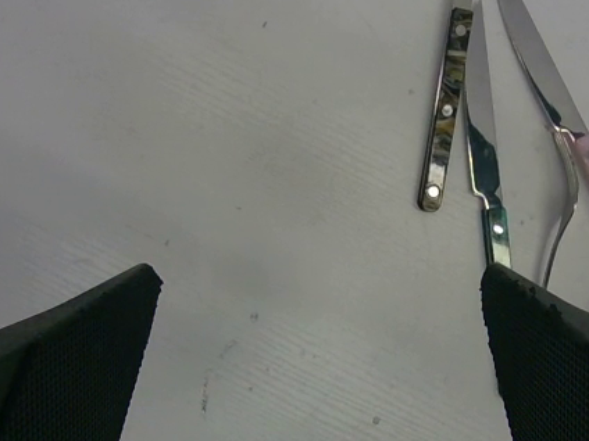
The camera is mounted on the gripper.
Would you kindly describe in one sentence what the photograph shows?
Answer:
The photograph shows several pieces of cutlery, including knives, lying on a marked, pale surface towards the upper right, with two black, textured gripper fingers at the lower corners.
Need depth of the small knife located at (484, 175) from the camera. Answer in centimetres. Just the number.
Answer:
30.5
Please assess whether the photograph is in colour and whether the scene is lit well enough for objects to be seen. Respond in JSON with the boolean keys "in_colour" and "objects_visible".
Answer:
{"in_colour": true, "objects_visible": true}
What's the camera's distance to the point located at (584, 147) in centimetres? Just the number.
Answer:
30.1
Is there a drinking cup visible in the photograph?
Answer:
No, there is not.
depth from camera for the dark handle located at (452, 85)
Answer in centimetres. Just the number.
Answer:
29.4
